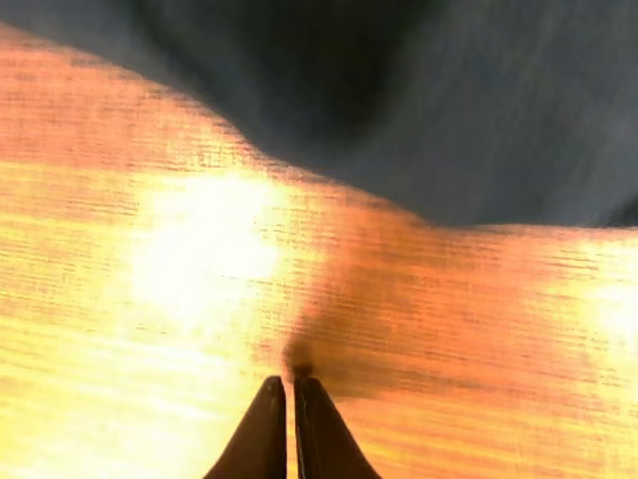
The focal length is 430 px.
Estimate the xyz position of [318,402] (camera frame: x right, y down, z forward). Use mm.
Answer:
(0, 29, 77)

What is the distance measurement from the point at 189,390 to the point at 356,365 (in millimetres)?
49

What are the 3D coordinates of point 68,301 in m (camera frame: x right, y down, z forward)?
(-0.064, 0.016, 0.106)

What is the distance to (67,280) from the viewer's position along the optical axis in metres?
0.10

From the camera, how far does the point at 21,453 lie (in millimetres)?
160

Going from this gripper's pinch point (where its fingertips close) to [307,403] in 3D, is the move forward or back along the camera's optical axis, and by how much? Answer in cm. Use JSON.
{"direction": "back", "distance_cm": 1.8}

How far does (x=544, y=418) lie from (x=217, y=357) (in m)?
0.07

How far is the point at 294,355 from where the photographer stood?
0.10 metres

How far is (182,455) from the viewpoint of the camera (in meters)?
0.13

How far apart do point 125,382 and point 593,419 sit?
0.11 metres

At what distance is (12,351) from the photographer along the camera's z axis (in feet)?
0.41

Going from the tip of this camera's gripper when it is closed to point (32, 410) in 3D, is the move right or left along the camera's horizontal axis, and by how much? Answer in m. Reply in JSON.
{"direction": "left", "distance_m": 0.092}

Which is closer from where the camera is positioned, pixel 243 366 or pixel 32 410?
pixel 243 366

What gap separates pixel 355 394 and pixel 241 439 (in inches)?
1.52

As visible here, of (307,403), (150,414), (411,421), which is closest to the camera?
(307,403)

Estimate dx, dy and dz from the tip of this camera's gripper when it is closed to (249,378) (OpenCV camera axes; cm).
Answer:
(-1.2, -0.1, 0.8)

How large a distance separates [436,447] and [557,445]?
2.4cm

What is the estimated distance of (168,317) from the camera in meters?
0.10

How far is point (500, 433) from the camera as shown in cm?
9.2

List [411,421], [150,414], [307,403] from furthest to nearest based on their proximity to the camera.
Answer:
1. [150,414]
2. [411,421]
3. [307,403]

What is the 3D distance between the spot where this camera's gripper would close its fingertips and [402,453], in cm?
3.0

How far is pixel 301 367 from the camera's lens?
97mm

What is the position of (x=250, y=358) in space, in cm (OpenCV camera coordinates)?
(-1.6, 2.8, 10.0)

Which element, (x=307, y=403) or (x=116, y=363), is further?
(x=116, y=363)

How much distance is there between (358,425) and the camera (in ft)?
0.33

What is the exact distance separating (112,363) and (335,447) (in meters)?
0.08

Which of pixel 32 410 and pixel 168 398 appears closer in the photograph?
pixel 168 398
